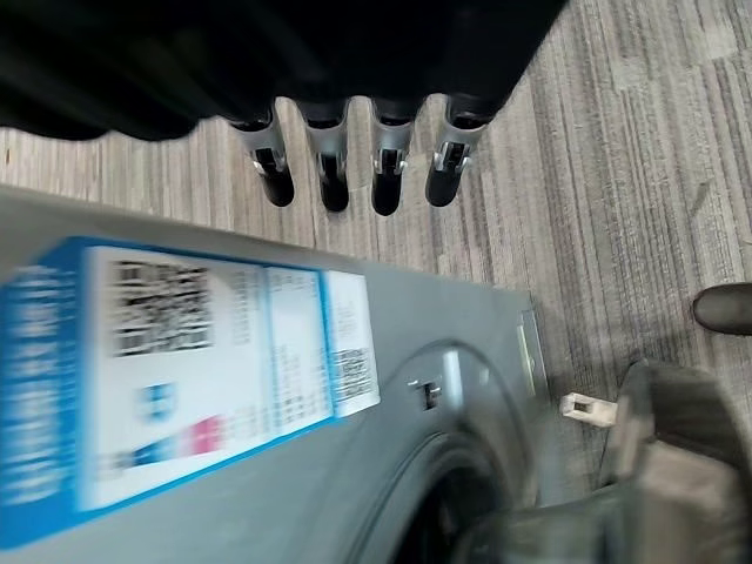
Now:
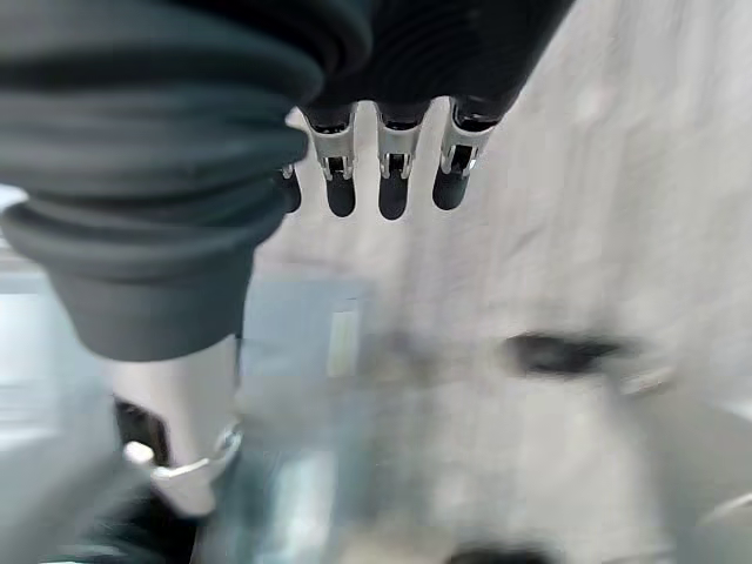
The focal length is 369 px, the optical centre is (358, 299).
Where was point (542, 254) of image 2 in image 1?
[721, 210]
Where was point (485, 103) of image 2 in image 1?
on the gripper
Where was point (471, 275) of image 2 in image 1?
[645, 256]
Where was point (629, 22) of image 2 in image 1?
out of view
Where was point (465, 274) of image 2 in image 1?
[638, 257]
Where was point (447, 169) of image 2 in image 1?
on the gripper
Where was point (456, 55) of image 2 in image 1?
on the gripper
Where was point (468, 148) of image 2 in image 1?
on the gripper
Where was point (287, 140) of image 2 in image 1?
on the gripper
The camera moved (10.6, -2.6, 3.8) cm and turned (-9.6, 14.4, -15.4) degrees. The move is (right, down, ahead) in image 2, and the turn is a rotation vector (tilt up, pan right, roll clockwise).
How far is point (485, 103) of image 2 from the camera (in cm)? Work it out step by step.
In image 1: it moves with the camera, so can't triangulate
Depth ~ 8.5 cm
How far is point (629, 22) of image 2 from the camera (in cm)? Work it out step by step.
In image 1: out of view, so can't triangulate
Depth ~ 50.0 cm
